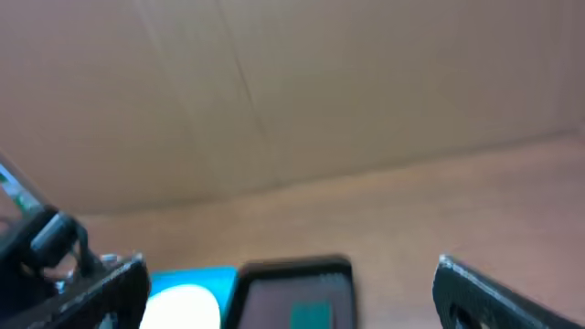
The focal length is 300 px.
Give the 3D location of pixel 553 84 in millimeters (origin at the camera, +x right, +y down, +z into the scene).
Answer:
(505, -151, 562)

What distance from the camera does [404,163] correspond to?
0.683 m

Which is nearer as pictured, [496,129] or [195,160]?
[496,129]

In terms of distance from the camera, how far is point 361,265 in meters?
0.485

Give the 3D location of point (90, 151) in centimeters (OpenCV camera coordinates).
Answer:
(-51.4, -3.1, 76.0)

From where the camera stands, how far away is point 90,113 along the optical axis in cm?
69.8

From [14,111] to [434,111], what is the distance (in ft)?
3.220

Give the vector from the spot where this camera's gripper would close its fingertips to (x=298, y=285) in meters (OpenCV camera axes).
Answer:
(0.014, 0.164, 0.387)

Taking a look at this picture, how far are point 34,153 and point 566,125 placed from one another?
1.265m

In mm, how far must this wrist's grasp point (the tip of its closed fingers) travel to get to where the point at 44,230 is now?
412

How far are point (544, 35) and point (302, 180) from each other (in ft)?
1.790

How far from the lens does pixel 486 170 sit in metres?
0.598

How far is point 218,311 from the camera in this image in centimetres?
47.0

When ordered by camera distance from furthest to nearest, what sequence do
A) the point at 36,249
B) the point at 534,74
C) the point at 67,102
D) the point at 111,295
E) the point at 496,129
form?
the point at 67,102, the point at 496,129, the point at 534,74, the point at 36,249, the point at 111,295

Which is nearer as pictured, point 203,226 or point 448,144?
point 448,144

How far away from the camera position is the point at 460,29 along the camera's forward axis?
1.738 feet

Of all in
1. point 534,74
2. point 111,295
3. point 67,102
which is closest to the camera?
point 111,295

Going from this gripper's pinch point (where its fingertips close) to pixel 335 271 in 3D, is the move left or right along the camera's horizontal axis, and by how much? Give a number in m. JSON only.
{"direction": "right", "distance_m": 0.072}

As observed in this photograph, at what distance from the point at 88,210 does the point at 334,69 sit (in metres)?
0.820

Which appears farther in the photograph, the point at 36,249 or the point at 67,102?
the point at 67,102

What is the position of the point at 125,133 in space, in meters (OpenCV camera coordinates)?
(-0.400, -0.072, 0.719)

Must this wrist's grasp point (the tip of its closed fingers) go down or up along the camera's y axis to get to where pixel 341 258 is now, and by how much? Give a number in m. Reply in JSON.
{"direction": "down", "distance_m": 0.113}

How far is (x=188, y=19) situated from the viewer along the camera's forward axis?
0.565 m

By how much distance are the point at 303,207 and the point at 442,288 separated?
58.0 cm

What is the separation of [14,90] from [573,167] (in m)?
1.186

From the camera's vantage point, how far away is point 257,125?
0.671 meters

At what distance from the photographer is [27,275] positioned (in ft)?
1.133
